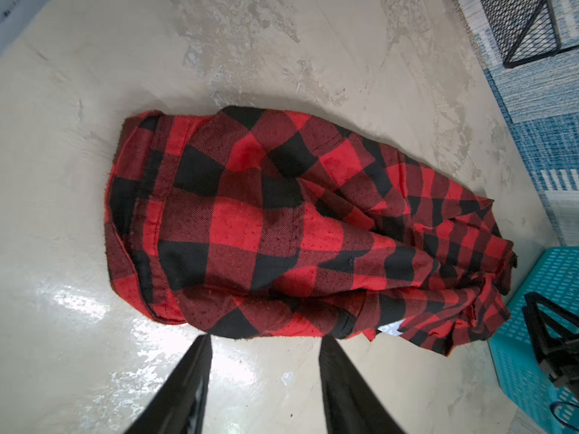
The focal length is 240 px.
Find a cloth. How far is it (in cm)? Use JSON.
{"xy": [280, 228], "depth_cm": 19.6}
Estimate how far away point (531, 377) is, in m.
0.448
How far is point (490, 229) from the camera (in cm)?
45.5
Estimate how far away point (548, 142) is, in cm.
46.0
